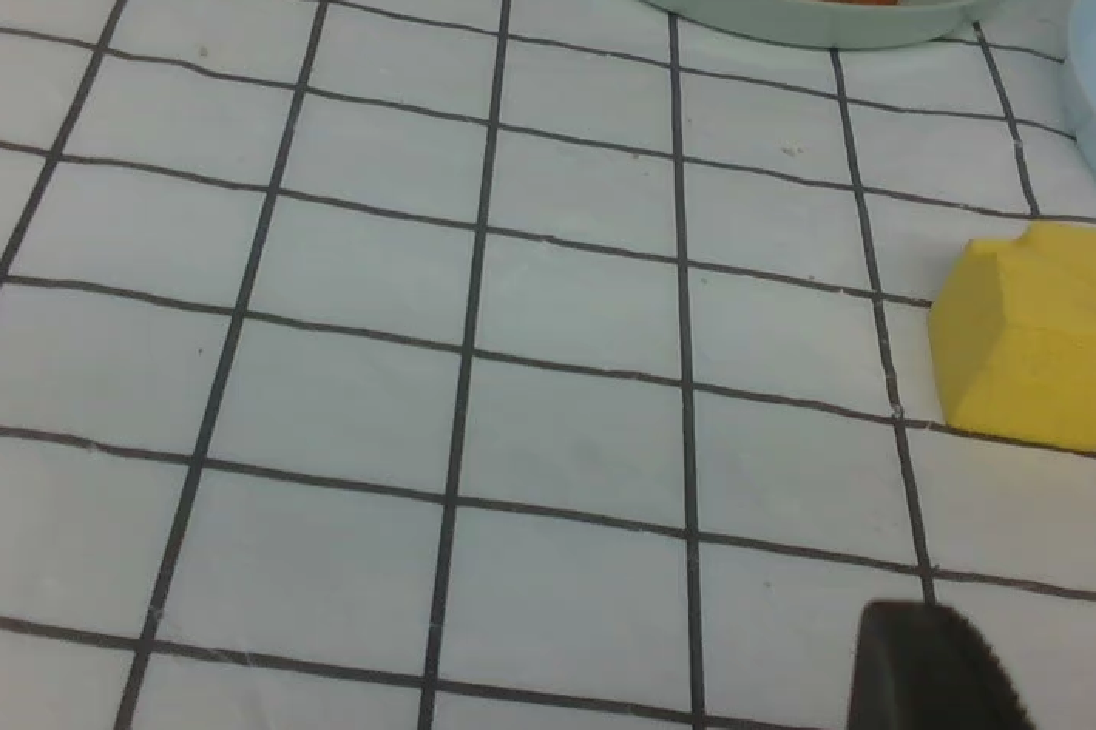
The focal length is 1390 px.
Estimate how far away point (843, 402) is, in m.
0.327
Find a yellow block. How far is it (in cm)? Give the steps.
Pixel: (1045, 327)
Endpoints: (1030, 441), (1065, 226)
Apparent size = sqrt((1065 - 1030)^2 + (441 - 226)^2) = 218 px
Actual size: about 5.0 cm
Depth = focal length * actual size / apparent size = 1390 * 5.0 / 218 = 31.9 cm
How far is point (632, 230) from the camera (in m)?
0.359
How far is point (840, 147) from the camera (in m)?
0.405
